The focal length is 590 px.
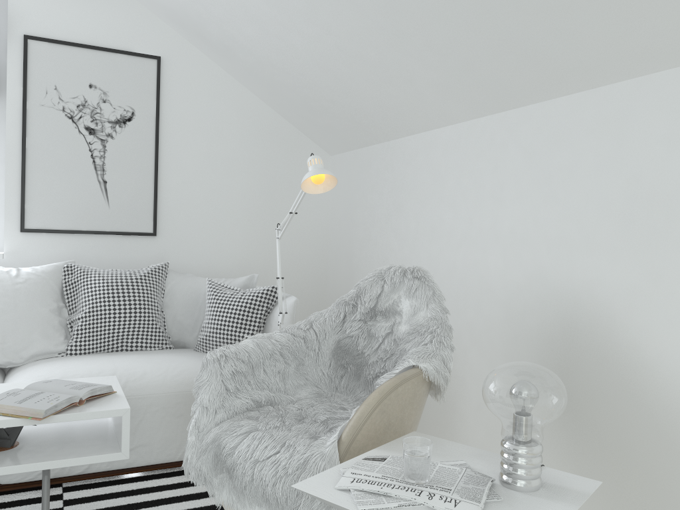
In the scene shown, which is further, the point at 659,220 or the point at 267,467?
the point at 659,220

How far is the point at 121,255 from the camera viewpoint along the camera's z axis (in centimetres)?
347

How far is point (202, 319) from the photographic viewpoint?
3.13 m

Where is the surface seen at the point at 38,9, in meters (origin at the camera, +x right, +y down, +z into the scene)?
(-1.66, -1.35, 3.23)

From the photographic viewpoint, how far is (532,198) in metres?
2.34

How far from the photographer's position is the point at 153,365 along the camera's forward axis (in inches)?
106

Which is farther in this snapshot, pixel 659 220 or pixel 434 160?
pixel 434 160

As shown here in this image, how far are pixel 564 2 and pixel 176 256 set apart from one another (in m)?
2.59

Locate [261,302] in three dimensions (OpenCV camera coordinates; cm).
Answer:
(-39, 24, 292)

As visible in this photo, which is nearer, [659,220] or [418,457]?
[418,457]

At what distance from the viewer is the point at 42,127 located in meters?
3.26

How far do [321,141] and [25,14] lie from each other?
1.82 metres

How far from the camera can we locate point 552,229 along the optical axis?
2.25 m

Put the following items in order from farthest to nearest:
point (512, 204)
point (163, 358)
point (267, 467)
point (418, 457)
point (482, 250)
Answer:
point (163, 358) → point (482, 250) → point (512, 204) → point (267, 467) → point (418, 457)

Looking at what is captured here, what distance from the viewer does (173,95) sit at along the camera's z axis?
11.7 ft

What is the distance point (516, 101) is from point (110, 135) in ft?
7.51

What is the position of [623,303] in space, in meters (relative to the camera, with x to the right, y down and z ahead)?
(0.95, 0.16, 1.96)

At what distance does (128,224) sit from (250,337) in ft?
5.62

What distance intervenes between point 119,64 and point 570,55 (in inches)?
99.9

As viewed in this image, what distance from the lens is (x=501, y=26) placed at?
6.74ft

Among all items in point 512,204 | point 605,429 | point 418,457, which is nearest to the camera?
point 418,457

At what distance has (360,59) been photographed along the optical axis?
2.73 meters

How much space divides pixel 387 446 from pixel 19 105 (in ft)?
9.27
